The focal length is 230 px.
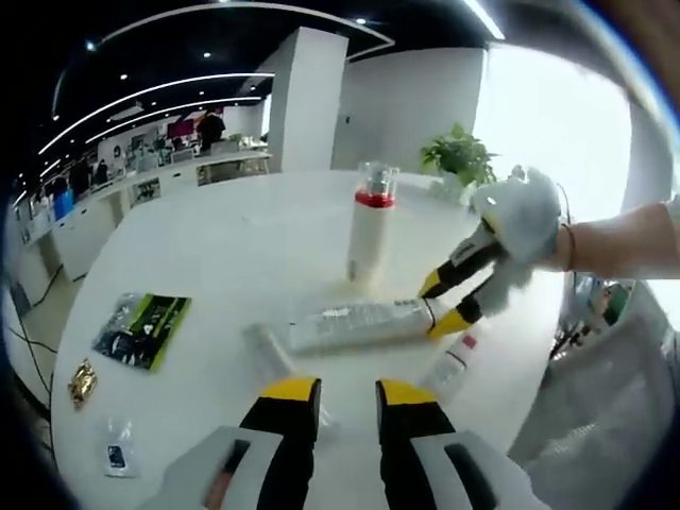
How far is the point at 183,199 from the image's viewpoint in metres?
0.613

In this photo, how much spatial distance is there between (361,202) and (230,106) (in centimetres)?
599.0

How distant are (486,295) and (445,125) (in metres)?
2.537

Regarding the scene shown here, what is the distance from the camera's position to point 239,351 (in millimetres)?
201

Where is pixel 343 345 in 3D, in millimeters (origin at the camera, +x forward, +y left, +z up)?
(225, 6, -71)

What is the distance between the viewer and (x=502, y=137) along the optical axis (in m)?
1.520

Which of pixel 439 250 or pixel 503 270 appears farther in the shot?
pixel 439 250

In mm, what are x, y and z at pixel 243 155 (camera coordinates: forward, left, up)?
(2001, 1159, 1330)

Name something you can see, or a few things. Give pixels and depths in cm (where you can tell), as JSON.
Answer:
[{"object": "green packet", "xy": [141, 329]}, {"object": "gold wrapper", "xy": [80, 383]}, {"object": "potted plant", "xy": [457, 159], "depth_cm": 81.1}, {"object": "clear-capped bottle", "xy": [372, 234]}, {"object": "small sachet", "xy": [117, 457]}, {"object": "small red-labelled bottle", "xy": [452, 367], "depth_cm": 18.6}]

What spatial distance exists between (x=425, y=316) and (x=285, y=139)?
8.715 feet

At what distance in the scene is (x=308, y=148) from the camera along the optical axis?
2.393m

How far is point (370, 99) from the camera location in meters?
2.421

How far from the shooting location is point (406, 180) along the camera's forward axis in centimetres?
115.3

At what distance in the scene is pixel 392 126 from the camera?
236.2 centimetres

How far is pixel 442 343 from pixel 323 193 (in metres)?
0.597

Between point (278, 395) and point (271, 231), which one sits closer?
point (278, 395)

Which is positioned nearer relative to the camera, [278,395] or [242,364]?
[278,395]

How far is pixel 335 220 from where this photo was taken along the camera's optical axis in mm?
502
